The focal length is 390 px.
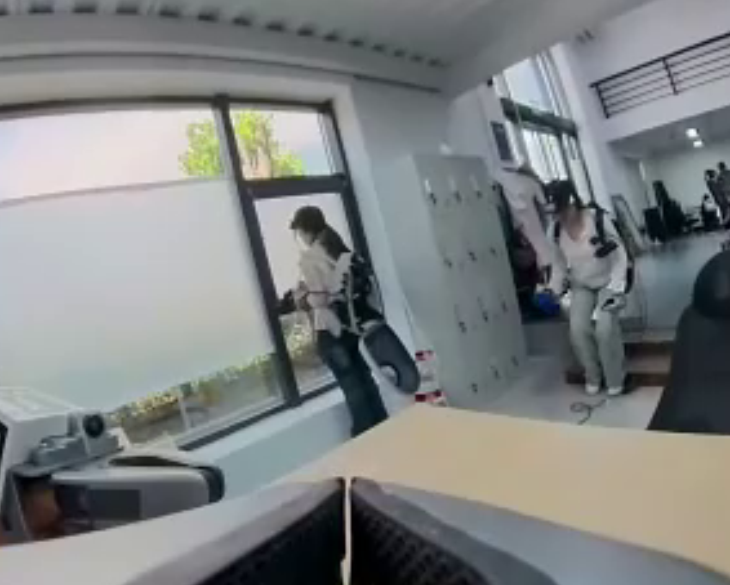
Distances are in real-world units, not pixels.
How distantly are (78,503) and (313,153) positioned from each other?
3.004m

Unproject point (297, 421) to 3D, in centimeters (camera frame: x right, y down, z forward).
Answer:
(-40.3, 78.3, 227.6)

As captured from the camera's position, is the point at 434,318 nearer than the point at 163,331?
No

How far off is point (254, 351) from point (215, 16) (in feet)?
6.908

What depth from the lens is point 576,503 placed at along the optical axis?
50.6 cm

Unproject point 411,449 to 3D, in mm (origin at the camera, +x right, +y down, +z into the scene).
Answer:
(104, 348, 828)

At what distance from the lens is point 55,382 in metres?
1.702

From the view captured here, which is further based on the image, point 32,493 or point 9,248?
point 9,248

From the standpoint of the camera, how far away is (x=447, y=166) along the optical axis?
268.4 centimetres

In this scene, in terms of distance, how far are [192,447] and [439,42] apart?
3.493m

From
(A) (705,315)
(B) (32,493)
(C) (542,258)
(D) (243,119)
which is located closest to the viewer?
(B) (32,493)

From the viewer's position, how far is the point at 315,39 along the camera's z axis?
8.033ft

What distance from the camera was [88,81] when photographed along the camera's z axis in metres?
1.697

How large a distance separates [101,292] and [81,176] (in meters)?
0.681

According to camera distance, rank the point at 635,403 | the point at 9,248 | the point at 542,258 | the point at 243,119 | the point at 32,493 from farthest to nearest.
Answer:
the point at 542,258 > the point at 243,119 > the point at 635,403 > the point at 9,248 > the point at 32,493

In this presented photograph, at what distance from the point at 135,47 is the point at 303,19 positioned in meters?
1.077

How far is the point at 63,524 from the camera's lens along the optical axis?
0.186 metres

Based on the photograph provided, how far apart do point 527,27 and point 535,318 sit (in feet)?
8.094

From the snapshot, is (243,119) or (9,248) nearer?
(9,248)

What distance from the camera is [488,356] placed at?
276.9 cm

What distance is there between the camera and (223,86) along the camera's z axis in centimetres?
223.8

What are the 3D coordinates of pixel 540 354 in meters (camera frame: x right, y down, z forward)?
(1.559, 0.550, 3.297)

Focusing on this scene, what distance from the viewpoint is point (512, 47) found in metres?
2.765
